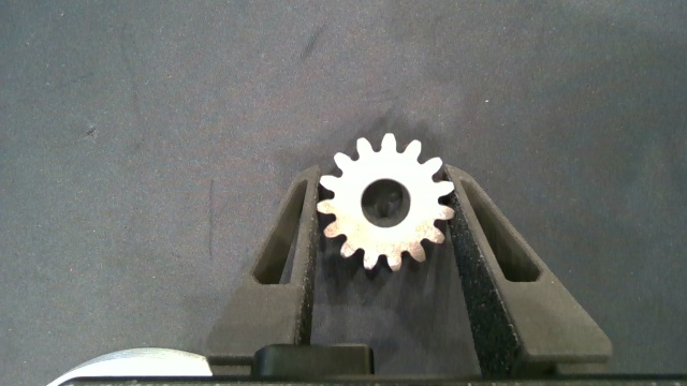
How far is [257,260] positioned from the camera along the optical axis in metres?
0.082

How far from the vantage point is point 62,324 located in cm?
14.3

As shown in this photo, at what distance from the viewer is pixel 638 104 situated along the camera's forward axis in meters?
0.123

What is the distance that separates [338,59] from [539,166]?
84 mm

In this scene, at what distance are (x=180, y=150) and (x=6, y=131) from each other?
0.071 metres

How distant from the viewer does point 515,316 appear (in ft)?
0.224

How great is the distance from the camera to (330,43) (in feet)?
0.420

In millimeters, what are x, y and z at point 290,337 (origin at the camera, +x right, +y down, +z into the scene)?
(-11, 27, 65)

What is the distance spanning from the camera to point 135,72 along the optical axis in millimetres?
133

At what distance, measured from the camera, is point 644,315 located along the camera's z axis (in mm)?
129

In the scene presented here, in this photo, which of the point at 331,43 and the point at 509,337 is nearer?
the point at 509,337

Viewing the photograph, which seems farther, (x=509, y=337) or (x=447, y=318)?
(x=447, y=318)

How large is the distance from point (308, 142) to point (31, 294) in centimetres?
13.1

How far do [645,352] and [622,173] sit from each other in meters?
0.069

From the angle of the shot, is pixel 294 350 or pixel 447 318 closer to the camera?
pixel 294 350

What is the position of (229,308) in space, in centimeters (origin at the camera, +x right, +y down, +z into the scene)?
(-2.4, 2.3, 7.0)

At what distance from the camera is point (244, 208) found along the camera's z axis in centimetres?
13.5

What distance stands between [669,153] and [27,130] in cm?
24.3

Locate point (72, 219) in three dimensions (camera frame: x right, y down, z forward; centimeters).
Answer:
(-11.1, 1.0, 13.9)

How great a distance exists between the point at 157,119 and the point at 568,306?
144 millimetres

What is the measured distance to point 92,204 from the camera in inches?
5.44
